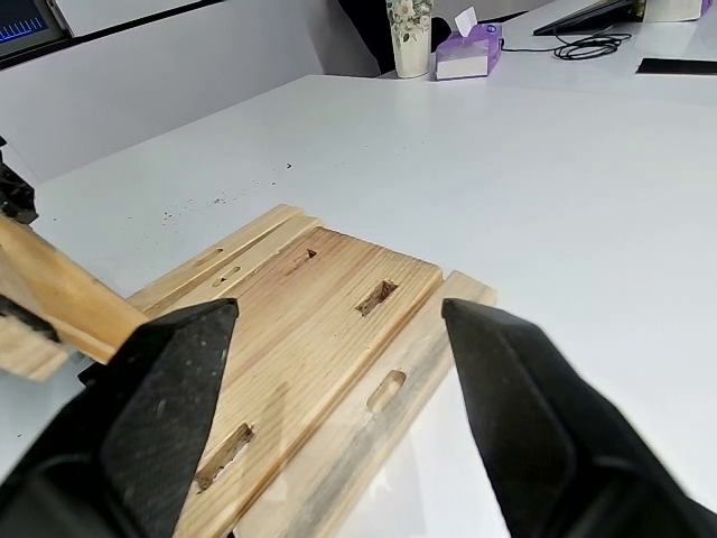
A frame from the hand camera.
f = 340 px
[request] How far away from the viewer does the point at (204, 334) sit (mm)?
[reply] 81
[request] Is the point at (269, 400) less than 100mm from the camera? True or false?
[reply] false
[request] Which lies at a shorter distance from the camera: the point at (686, 20) or the point at (341, 490)?
[reply] point at (341, 490)
